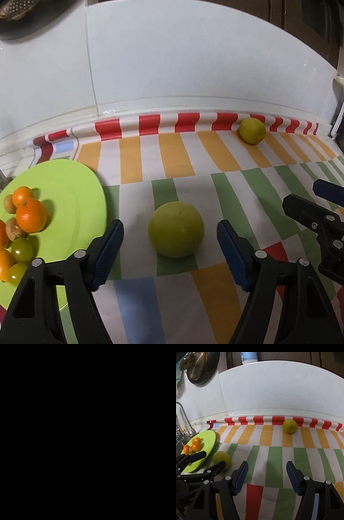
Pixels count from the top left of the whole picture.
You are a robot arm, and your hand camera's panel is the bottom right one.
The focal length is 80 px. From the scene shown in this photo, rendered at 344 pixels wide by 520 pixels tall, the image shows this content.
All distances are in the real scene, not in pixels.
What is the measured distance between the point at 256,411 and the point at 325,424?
0.286 m

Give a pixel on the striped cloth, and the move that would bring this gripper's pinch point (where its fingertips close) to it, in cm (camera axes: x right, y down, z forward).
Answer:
(304, 455), offset (10.7, 0.7, 5.7)

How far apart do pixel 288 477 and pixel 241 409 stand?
29.9 cm

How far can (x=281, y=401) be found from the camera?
10.31 inches

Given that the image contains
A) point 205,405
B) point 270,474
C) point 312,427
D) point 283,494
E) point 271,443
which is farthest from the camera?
point 205,405

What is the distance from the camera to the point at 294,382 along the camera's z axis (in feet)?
0.666

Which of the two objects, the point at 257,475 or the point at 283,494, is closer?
the point at 283,494

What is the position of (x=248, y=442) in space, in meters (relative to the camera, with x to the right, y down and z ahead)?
(-0.037, 0.020, 0.251)

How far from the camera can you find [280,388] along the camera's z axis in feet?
0.760

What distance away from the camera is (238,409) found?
1.052ft

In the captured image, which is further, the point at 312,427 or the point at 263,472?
the point at 312,427

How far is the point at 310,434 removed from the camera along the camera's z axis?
9.53 inches

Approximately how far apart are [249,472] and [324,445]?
0.786ft

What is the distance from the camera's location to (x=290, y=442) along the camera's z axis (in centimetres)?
22.6

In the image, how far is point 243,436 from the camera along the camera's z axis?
279 mm

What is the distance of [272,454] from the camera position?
20.4 cm

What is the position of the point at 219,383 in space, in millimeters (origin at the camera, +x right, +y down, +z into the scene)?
(-171, -218, 248)

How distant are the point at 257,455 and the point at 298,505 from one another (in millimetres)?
157
